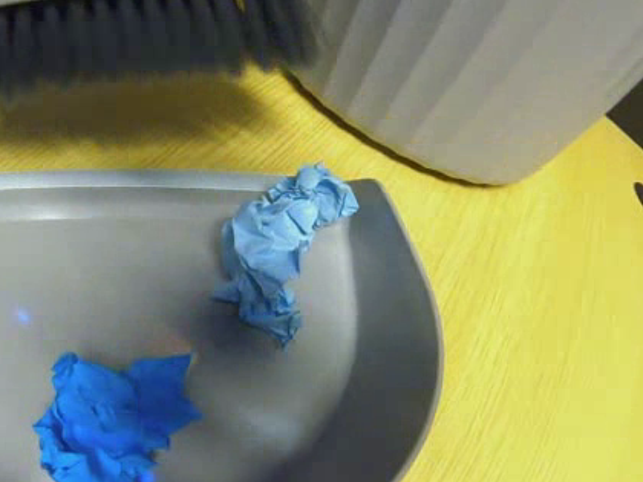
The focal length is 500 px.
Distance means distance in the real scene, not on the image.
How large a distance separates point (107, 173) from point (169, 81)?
11.6 cm

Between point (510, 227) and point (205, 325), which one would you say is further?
point (510, 227)

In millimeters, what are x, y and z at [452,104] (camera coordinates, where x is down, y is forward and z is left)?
(-76, 229, -70)

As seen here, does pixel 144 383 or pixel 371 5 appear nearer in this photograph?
pixel 144 383

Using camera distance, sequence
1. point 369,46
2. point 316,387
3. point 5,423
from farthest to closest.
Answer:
point 369,46
point 316,387
point 5,423

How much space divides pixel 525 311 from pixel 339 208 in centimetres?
13.1

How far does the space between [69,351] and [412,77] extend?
203 mm

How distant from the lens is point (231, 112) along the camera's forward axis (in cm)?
25.2

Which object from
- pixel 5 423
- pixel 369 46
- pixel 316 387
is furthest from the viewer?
pixel 369 46

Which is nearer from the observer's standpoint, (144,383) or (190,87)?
(144,383)

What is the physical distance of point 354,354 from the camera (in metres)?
0.173

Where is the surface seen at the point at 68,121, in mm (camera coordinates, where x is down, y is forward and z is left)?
(-73, 216, 118)

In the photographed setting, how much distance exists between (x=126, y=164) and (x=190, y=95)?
0.068m

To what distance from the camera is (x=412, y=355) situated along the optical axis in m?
0.153

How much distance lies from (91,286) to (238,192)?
6.7 cm

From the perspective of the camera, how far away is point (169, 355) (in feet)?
0.497

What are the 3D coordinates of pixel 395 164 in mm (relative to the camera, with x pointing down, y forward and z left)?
(-48, 271, -44)

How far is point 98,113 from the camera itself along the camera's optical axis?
22.4 cm

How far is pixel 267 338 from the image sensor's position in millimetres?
166

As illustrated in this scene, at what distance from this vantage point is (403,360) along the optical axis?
0.509 ft

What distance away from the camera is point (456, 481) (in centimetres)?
18.3

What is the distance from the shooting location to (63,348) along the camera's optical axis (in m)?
0.139

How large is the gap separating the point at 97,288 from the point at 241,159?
0.357 feet
